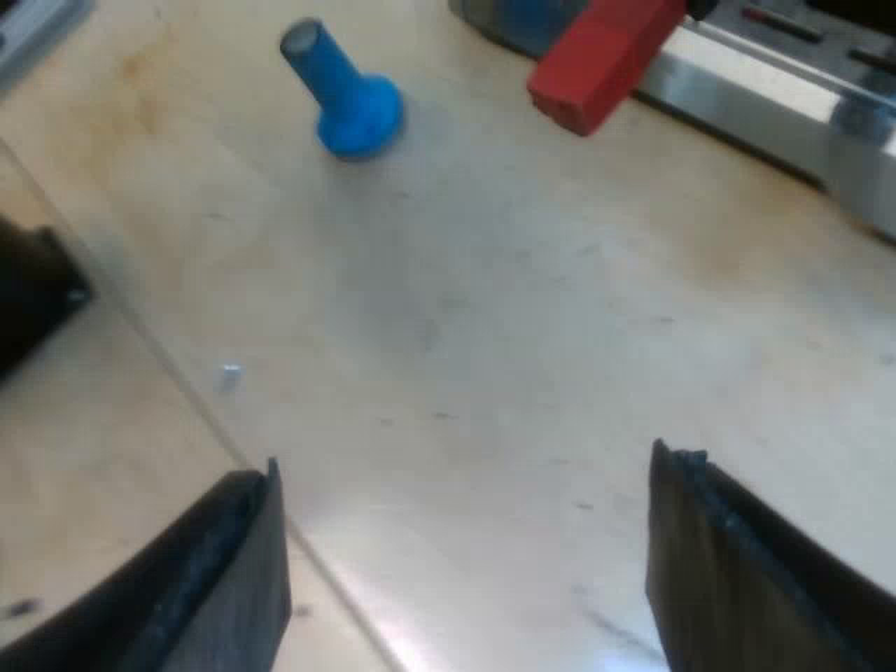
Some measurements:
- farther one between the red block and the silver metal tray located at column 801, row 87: The silver metal tray
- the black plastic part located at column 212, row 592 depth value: 9 centimeters
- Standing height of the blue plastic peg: 7 centimeters
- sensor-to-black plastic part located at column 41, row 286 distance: 48 centimeters
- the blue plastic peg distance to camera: 45 centimeters
